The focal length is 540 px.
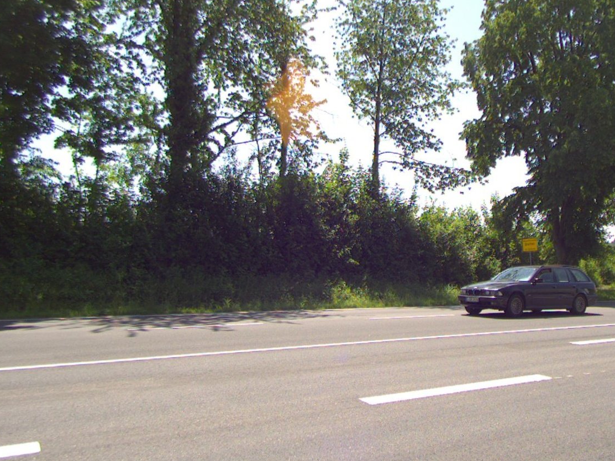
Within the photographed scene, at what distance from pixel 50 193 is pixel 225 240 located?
6.21 metres

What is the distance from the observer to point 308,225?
924 inches

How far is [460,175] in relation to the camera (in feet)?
82.9

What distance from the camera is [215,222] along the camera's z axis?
70.3ft

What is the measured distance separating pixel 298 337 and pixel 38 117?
15.1 meters

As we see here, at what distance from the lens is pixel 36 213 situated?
1804 cm

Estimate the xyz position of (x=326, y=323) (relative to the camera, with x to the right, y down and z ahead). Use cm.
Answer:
(42, 194, 1173)

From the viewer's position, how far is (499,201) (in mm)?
29386

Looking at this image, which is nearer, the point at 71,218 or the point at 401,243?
the point at 71,218

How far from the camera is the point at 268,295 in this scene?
20482mm

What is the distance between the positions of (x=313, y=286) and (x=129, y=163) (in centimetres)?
913

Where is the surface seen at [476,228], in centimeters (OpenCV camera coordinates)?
(1016, -8, 3237)

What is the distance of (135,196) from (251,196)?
4.64 m

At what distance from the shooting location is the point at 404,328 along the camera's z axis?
11.3 metres

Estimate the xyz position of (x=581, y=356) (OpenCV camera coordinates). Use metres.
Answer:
(4.21, 1.86, 8.10)

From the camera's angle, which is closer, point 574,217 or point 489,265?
point 574,217

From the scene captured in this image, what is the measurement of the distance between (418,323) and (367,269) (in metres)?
13.2

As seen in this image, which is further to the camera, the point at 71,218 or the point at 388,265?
the point at 388,265

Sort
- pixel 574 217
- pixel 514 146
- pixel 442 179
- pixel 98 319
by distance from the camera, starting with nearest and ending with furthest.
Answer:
pixel 98 319
pixel 442 179
pixel 574 217
pixel 514 146

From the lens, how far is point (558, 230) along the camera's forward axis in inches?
1168

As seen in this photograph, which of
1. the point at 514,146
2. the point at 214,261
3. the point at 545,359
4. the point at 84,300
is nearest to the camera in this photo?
the point at 545,359

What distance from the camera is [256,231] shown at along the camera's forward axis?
2165 centimetres

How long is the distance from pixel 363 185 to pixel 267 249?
8.15m
